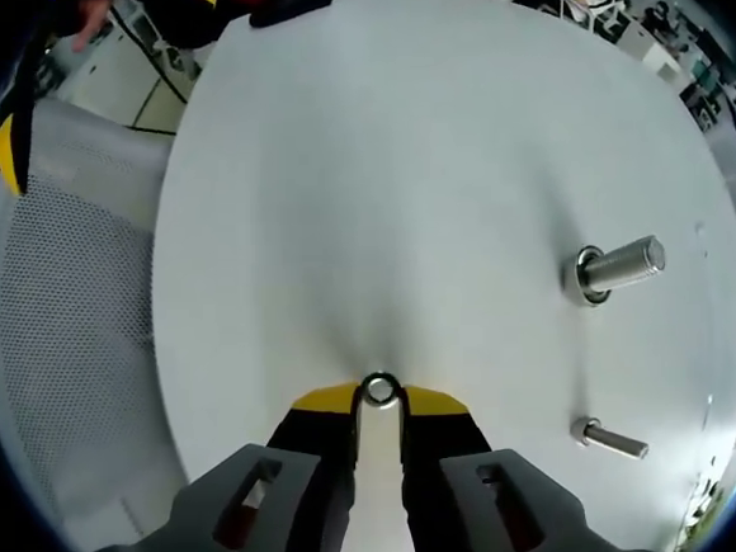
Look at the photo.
is the camera less than 7.5 cm away from the small metal washer at column 381, row 388
no
quick q: the spot at pixel column 527, row 404 under 5 cm from the cam?
no
Which one's further back, the spot at pixel column 555, row 454 or the spot at pixel column 178, row 131?
the spot at pixel column 178, row 131
I want to know how far the spot at pixel column 377, row 425 is from the camera.
11.9 cm
Where along the depth axis is the spot at pixel column 385, row 239, counting from the camera?
13.8 cm
Tell me if the spot at pixel column 475, row 286 is nearer to the camera than 20 cm.
yes
What depth does the camera see the spot at pixel column 336, row 329 at?
13.0 cm
